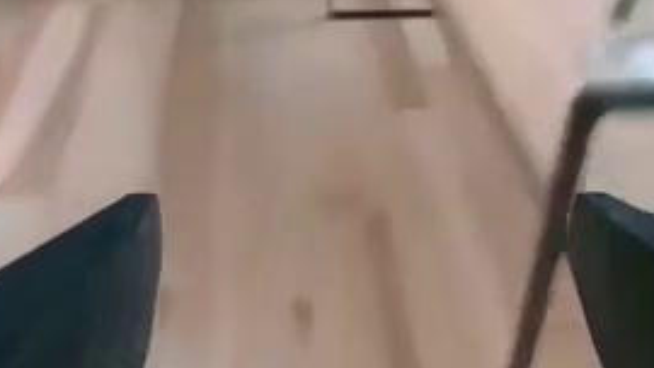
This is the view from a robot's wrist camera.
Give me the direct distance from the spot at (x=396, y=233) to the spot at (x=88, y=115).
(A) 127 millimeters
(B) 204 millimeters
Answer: (B) 204 millimeters
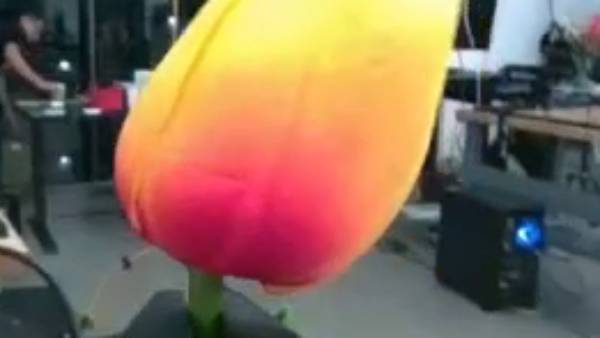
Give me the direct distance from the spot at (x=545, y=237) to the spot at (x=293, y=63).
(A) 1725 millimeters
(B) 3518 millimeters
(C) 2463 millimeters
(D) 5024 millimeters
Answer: (B) 3518 millimeters
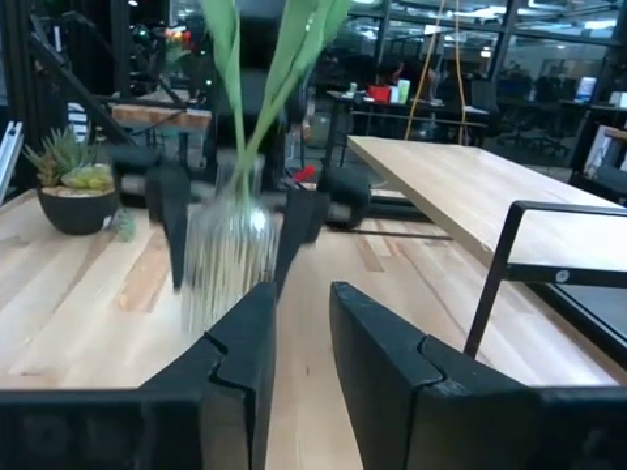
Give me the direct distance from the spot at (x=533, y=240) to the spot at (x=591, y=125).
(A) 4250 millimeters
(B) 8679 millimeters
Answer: (A) 4250 millimeters
